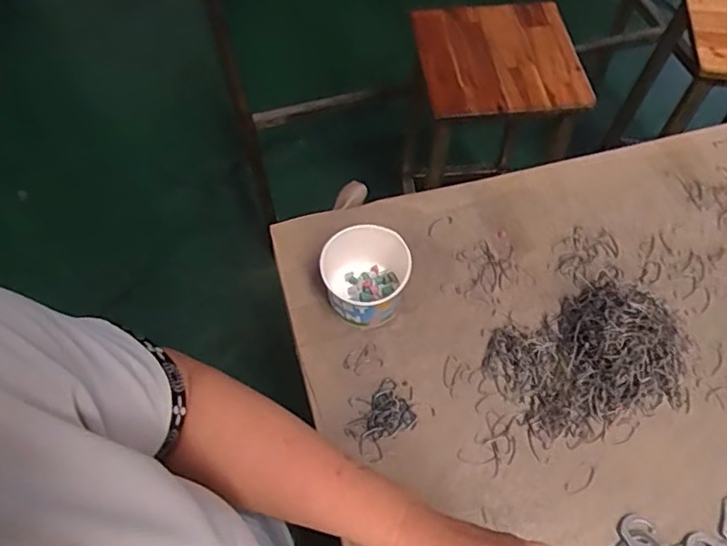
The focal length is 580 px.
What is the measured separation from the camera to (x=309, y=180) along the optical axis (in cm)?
198.5

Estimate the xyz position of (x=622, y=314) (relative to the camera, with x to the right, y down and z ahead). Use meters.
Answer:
(0.261, 0.042, 0.588)

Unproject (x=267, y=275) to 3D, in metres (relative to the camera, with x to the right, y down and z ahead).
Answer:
(-0.256, 0.006, 1.559)

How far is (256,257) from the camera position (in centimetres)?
155.6

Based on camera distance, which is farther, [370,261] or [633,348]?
[370,261]

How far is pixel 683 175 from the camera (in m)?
0.753

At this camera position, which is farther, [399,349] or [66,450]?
[399,349]

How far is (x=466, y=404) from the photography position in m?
0.595

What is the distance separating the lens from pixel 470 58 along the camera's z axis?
114.7 centimetres

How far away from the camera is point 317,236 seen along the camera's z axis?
69.4 centimetres

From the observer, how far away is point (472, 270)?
677 mm

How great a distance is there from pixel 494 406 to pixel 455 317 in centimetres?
10.5

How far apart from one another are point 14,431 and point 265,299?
4.439 feet

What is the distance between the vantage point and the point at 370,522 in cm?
36.4

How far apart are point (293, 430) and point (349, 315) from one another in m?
0.229

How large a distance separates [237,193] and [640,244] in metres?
1.371

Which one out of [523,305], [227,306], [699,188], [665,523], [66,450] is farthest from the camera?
[227,306]

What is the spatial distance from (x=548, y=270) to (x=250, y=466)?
43.7 cm

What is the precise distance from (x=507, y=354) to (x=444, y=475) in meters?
0.144

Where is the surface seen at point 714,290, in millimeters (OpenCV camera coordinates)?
(402, 20, 665)

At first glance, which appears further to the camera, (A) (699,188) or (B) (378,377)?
(A) (699,188)

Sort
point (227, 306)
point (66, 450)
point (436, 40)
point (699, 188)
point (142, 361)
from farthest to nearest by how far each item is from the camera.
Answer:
1. point (227, 306)
2. point (436, 40)
3. point (699, 188)
4. point (142, 361)
5. point (66, 450)

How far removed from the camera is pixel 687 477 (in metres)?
0.559
